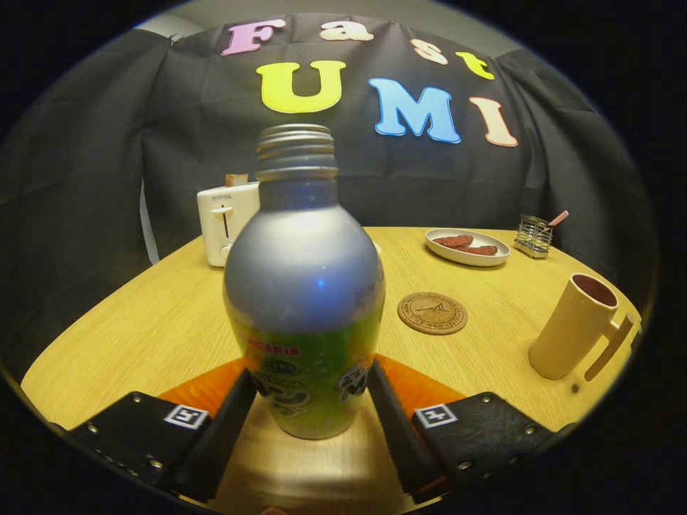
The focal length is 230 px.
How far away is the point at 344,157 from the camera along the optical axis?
66.5 centimetres

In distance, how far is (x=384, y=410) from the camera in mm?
91

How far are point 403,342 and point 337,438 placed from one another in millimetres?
133

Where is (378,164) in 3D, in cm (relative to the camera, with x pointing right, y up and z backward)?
(11.7, 33.5, -68.4)

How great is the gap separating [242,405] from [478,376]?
0.202 m

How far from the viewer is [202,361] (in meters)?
0.183

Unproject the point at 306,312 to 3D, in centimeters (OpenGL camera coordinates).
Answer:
(-1.2, -2.0, -7.3)

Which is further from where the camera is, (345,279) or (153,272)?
(153,272)

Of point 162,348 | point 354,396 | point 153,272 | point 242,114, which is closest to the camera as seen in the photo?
point 354,396

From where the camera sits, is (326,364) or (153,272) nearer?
(326,364)

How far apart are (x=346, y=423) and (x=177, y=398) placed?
10.7cm

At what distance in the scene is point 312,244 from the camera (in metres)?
0.076

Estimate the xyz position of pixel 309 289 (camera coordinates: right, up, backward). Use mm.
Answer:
(-11, -12, -73)

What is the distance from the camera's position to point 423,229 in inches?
25.30

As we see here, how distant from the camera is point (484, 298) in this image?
0.957 feet

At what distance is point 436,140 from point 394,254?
55.0 cm

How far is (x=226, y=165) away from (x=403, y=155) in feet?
1.862

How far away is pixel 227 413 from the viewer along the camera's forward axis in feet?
0.230

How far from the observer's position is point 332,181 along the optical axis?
0.280 ft

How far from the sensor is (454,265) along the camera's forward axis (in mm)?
405

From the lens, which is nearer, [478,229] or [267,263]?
[267,263]

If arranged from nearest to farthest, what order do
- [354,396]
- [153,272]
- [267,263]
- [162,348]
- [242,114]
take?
1. [267,263]
2. [354,396]
3. [162,348]
4. [153,272]
5. [242,114]
